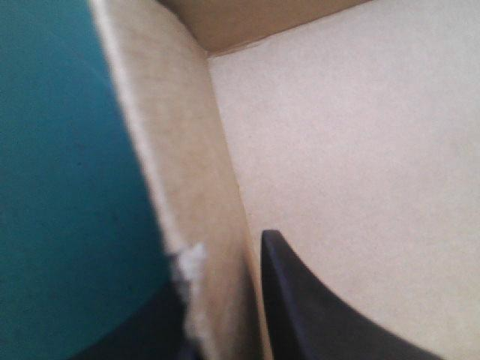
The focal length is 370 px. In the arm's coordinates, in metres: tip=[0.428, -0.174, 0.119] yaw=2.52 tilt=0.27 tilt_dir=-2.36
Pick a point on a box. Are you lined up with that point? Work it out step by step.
Box: at (277, 114)
Where the gripper would land: (235, 222)
Error right in the picture ≈ 0.019 m
Error up in the picture ≈ 0.047 m
Picture right, in the arm's axes = (cos(yaw), sin(yaw)) = (cos(2.52), sin(2.52)) = (-0.813, 0.582)
Picture up, in the arm's axes = (-sin(yaw), cos(yaw)) = (-0.582, -0.813)
Move = error right × picture right + error up × picture up = 0.019 × (-0.813, 0.582) + 0.047 × (-0.582, -0.813) = (-0.043, -0.027) m
Goal = tip + move = (0.428, -0.174) + (-0.043, -0.027) = (0.385, -0.201) m
Length of the move = √((-0.043)² + (-0.027)²) = 0.051 m
Lined up (within 0.02 m)? 0.051 ≥ 0.02, so no
